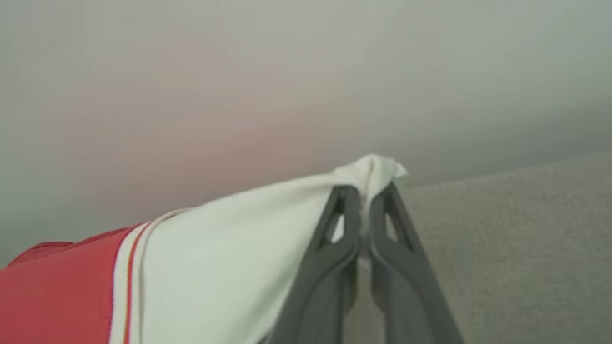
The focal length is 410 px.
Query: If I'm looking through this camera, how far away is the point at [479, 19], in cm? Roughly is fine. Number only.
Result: 31
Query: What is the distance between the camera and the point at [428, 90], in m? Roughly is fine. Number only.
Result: 0.37
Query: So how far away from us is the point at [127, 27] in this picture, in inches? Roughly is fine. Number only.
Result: 13
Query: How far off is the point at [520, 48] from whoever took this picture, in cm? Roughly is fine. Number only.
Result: 33
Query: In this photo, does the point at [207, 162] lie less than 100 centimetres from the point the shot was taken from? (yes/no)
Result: yes
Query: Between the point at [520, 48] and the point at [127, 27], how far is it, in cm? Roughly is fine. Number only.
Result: 32
